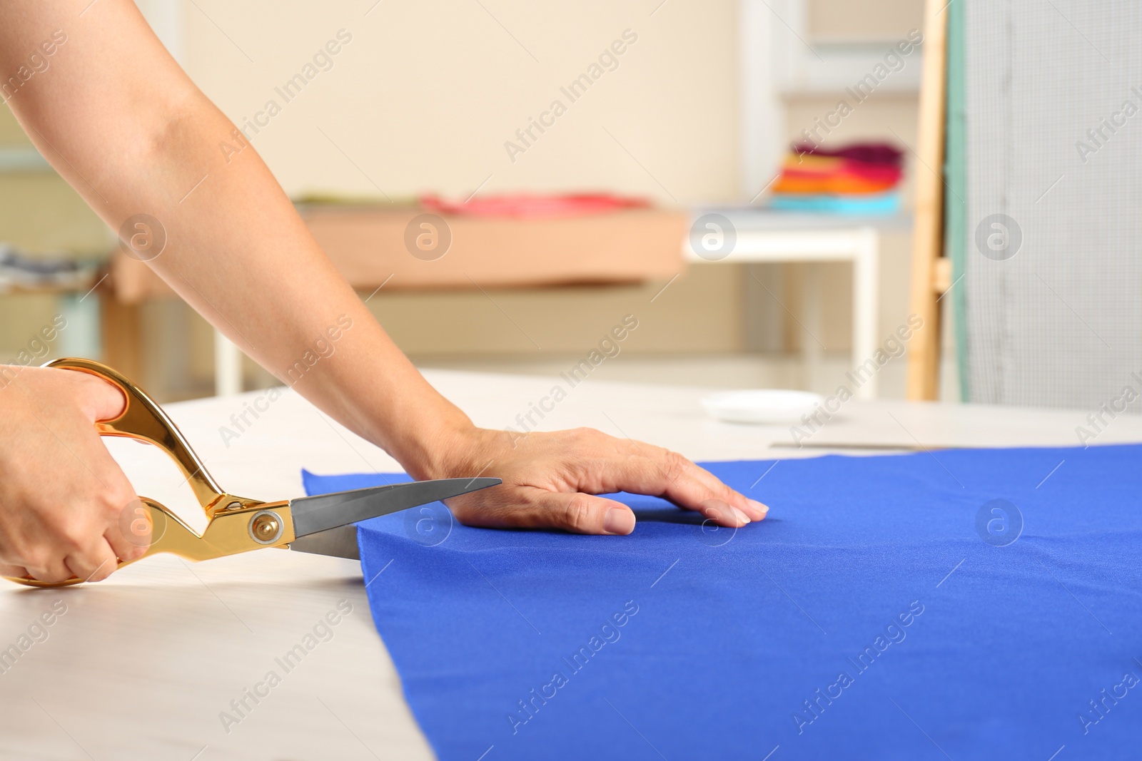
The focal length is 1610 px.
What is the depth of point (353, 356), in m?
0.956
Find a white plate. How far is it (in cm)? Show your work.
Position in the image: (761, 405)
Endpoints: (704, 406), (824, 399)
Size in pixels = √((824 - 704)² + (406 - 399)²) = 120 px
Physical size ≈ 10.0 cm
Depth = focal length · physical size / size in pixels = 1610 · 10.0 / 120 = 134.2 cm
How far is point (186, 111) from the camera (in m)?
0.964
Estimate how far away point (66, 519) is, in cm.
76.3
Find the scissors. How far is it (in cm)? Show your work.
Position in the image: (247, 513)
Endpoints: (48, 365), (500, 481)
Size in pixels = √((500 - 48)² + (481 - 365)²) = 467 px
Physical size ≈ 23.6 cm
Depth = focal length · physical size / size in pixels = 1610 · 23.6 / 467 = 81.4 cm
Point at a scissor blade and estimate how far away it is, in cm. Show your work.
Position in the image: (376, 501)
Endpoints: (294, 517), (497, 478)
Size in pixels = √((497 - 294)² + (517 - 478)²) = 207 px
Physical size ≈ 10.5 cm
Depth = focal length · physical size / size in pixels = 1610 · 10.5 / 207 = 81.7 cm
